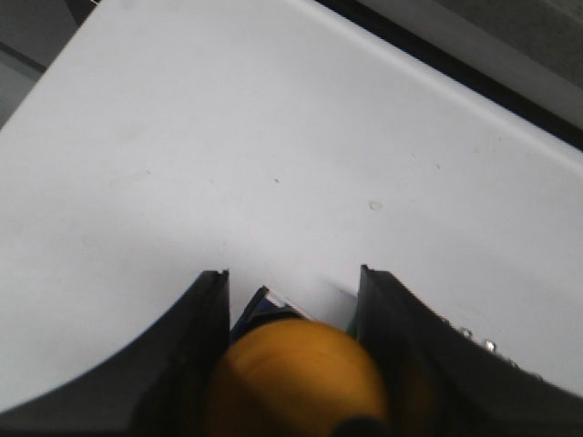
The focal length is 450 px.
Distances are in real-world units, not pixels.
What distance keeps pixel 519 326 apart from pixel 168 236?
0.243m

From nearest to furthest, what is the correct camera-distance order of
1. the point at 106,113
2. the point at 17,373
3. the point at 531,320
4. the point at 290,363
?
the point at 290,363 < the point at 17,373 < the point at 106,113 < the point at 531,320

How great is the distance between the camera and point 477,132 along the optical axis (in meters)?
0.333

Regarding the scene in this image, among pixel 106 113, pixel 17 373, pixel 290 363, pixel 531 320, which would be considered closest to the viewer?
pixel 290 363

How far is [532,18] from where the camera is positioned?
245 mm

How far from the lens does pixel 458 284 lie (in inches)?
12.13

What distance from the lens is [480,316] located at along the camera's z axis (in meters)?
0.307

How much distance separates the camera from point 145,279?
273 mm

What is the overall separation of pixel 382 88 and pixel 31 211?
0.244 meters

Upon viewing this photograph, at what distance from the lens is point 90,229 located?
27.3 centimetres

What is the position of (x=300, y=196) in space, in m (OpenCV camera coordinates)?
(0.005, -0.003, 0.301)

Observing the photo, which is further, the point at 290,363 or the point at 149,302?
the point at 149,302

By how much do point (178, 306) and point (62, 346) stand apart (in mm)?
209

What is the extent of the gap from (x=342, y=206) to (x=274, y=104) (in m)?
0.084

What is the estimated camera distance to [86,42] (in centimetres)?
29.6

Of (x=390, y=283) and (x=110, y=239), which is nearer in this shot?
(x=390, y=283)

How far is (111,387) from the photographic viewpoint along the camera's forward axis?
6.2 cm

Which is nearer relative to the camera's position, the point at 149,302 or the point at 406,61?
the point at 149,302

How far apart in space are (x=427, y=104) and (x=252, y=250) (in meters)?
0.167

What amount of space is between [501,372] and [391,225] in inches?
9.62

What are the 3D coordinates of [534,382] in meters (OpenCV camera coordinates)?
(0.034, 0.026, 0.064)

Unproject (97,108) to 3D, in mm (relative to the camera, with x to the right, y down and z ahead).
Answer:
(-125, -58, 288)

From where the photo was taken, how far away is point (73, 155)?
0.280 meters
